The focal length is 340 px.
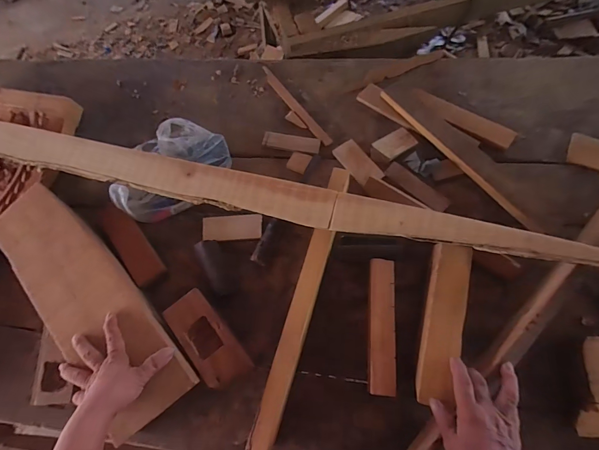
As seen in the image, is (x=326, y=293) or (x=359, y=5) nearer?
(x=326, y=293)

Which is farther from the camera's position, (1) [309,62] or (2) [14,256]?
(1) [309,62]

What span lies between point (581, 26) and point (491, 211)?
6.913ft

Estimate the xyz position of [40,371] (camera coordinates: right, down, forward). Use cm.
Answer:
(-40.6, 22.9, 53.8)

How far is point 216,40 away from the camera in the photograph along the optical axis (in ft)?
6.815

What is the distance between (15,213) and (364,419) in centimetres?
66.8

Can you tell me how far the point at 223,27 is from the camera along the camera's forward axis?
210.7 centimetres

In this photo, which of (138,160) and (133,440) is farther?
(138,160)

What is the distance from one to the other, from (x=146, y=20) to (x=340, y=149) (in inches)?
89.79

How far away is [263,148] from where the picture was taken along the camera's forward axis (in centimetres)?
70.2

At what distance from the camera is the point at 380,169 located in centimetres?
66.4

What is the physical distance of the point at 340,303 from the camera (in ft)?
1.890

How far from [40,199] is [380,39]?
84.3cm

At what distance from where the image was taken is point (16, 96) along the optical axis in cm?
76.0

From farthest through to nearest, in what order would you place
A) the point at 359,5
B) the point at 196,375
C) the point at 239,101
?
the point at 359,5
the point at 239,101
the point at 196,375

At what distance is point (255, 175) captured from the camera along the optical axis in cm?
58.3

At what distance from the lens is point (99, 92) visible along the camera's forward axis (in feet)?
2.675

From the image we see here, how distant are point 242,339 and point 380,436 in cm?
25.3

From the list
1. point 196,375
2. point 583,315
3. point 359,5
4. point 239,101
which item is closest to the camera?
point 196,375

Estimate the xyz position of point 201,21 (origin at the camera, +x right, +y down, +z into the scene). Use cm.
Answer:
(-62.3, -129.4, 218.4)

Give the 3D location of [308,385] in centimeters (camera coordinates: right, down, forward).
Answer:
(1.3, 25.1, 54.0)

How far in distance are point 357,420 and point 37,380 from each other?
0.498 m

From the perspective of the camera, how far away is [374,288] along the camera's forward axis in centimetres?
53.7
